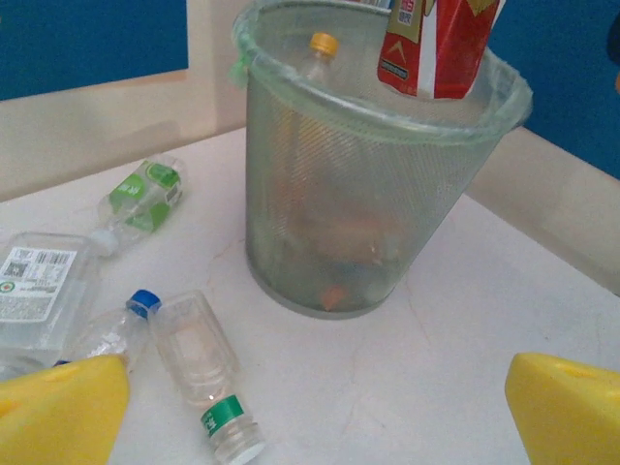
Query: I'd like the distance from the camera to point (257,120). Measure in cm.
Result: 29.8 centimetres
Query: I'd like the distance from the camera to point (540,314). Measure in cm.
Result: 52.7 centimetres
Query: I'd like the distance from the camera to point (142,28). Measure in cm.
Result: 48.2 centimetres
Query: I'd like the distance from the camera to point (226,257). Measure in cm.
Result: 49.3 centimetres
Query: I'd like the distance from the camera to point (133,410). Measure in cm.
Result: 35.0 centimetres
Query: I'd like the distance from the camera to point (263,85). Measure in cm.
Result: 26.3 centimetres
